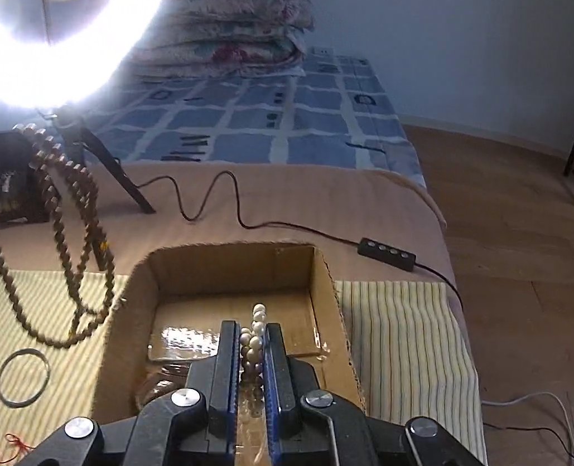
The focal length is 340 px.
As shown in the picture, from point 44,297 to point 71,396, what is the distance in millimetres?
144

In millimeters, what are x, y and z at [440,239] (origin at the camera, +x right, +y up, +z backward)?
(212, -8, -440)

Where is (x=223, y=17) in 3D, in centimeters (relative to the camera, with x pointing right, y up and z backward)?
(-17.1, 65.8, -88.5)

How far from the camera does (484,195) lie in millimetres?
1131

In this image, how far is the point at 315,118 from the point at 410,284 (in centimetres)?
52.0

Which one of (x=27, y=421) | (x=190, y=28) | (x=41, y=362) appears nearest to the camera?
(x=27, y=421)

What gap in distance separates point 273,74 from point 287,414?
1.11m

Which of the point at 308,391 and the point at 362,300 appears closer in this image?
the point at 308,391

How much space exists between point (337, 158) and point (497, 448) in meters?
0.65

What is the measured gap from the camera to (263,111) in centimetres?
79.3

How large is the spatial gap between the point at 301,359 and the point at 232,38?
39.32 inches

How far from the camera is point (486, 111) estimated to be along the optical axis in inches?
56.92

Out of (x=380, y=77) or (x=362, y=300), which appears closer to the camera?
(x=362, y=300)

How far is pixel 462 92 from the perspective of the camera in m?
1.42

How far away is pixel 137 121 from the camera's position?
0.75 metres

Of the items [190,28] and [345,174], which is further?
[190,28]

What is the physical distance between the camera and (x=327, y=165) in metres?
0.58

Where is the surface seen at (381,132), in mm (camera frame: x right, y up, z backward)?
(211, 217, -711)

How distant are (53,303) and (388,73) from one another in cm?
155.7

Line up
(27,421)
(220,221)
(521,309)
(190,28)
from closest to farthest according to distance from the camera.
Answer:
(27,421) < (220,221) < (521,309) < (190,28)

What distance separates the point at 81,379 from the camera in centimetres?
25.9

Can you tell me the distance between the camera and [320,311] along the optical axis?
30.6 cm

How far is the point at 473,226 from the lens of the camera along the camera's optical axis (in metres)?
0.99
